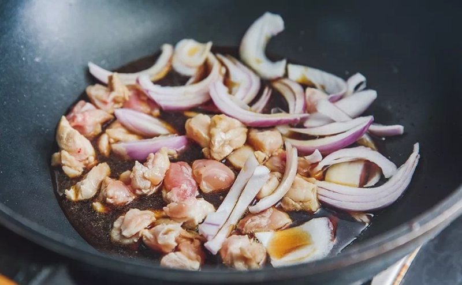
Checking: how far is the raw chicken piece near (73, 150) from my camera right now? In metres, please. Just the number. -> 0.445
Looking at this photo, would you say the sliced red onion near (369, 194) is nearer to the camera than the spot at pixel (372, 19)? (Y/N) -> Y
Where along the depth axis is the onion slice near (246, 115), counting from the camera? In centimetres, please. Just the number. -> 46.9
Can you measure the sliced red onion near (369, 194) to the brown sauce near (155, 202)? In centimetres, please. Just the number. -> 12.5
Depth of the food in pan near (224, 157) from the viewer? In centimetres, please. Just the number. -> 45.2
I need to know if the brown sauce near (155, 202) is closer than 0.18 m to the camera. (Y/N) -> N
